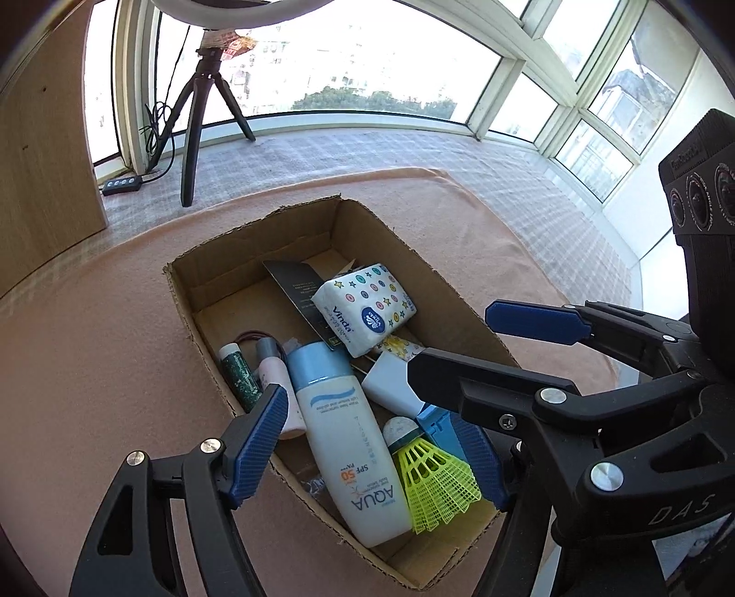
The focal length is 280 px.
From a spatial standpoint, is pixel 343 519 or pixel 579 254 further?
pixel 579 254

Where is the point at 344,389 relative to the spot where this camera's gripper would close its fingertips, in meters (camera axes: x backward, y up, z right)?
(-0.048, -0.015, -0.016)

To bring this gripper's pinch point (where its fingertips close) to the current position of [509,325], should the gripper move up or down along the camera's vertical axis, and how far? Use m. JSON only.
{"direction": "up", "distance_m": 0.028}

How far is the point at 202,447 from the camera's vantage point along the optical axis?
0.069 metres

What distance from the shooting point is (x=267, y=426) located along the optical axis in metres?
0.088

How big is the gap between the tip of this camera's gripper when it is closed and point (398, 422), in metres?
0.065

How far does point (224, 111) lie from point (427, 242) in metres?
0.405

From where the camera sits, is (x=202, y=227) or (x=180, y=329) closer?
(x=180, y=329)

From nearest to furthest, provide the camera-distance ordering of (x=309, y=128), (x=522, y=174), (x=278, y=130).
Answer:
(x=278, y=130) < (x=309, y=128) < (x=522, y=174)

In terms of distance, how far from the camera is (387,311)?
20.9 centimetres

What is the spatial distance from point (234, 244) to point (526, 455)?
0.214m

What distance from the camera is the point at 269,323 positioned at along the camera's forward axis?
21.8 centimetres

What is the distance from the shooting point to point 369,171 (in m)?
0.387

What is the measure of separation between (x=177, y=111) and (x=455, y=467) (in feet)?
1.539

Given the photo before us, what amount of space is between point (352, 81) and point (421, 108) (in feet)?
0.790

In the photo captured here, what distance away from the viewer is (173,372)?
177 millimetres

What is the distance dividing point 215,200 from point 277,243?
0.468 feet

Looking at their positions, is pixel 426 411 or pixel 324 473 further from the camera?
pixel 426 411

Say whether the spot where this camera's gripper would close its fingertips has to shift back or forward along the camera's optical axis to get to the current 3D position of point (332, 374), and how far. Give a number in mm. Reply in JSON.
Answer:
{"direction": "forward", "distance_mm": 53}

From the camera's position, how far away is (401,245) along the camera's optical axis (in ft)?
0.743

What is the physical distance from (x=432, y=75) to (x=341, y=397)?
0.747m

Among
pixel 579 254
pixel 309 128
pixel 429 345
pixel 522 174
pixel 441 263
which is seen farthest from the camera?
pixel 522 174

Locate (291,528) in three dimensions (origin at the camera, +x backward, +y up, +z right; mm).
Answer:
(-146, -147, -53)

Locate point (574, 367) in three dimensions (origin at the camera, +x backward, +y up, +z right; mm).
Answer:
(-309, -74, 283)

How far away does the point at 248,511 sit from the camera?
0.472 ft

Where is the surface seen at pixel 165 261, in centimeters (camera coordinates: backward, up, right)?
(-22.2, 5.0, -20.0)

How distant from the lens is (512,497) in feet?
0.178
